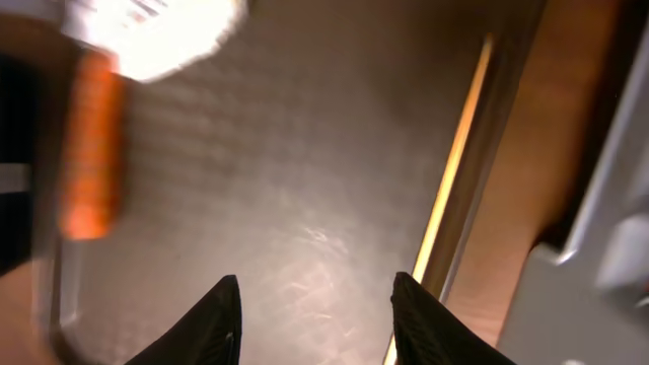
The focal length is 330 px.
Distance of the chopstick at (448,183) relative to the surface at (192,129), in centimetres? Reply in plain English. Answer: From the surface at (192,129) to the chopstick at (448,183) it is 17.9 centimetres.
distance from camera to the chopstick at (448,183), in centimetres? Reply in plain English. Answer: Measured from the camera, the chopstick at (448,183) is 20.5 centimetres away.
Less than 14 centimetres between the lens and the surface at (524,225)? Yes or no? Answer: no
